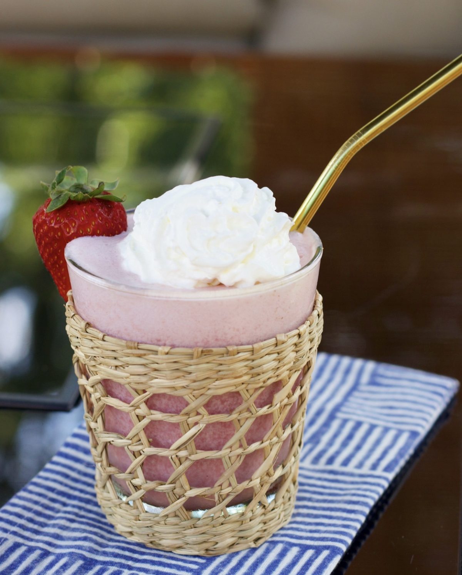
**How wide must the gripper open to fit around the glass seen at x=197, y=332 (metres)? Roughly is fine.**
About 0.08 metres across.

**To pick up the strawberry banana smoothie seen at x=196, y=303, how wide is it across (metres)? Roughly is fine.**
Maybe 0.08 metres.

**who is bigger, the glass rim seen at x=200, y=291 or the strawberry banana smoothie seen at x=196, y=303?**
bigger is the strawberry banana smoothie

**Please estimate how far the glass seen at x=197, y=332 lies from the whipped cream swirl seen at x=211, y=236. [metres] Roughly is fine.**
Just about 0.03 metres.

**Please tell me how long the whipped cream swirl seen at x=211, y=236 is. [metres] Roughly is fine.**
Around 0.06 metres long.

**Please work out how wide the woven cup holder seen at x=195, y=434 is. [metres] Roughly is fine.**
Around 0.08 metres across.

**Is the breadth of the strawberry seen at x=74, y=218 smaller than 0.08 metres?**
Yes.

